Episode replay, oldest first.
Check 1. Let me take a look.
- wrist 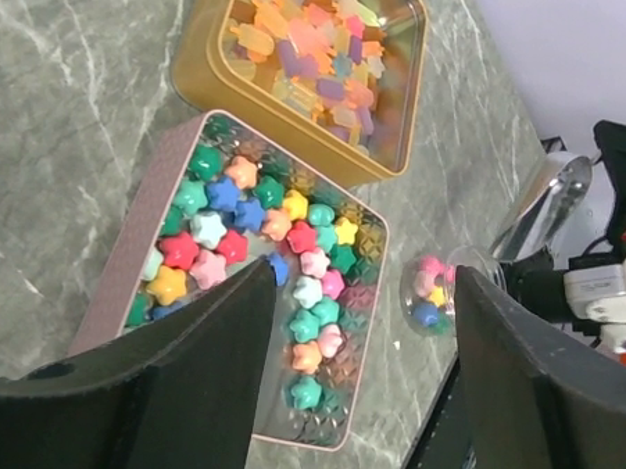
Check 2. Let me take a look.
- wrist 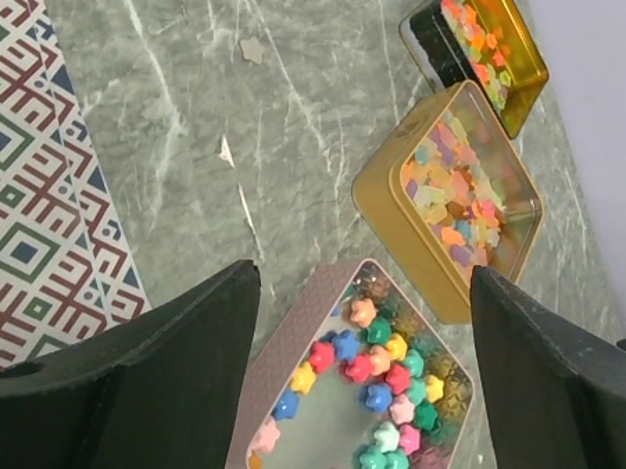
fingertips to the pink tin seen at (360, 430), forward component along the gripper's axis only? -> 0.059 meters
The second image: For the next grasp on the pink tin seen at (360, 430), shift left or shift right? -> Left
